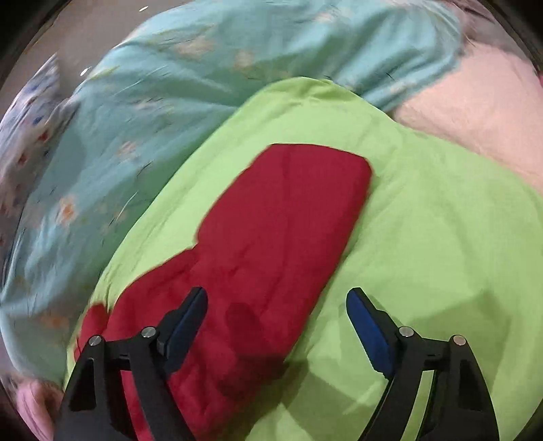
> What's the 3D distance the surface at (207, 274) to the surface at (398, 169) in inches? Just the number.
7.2
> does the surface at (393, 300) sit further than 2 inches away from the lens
yep
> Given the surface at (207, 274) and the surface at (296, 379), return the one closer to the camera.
surface at (296, 379)
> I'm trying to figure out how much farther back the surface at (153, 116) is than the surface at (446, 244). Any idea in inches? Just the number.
6.5
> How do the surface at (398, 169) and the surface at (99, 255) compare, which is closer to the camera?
surface at (398, 169)
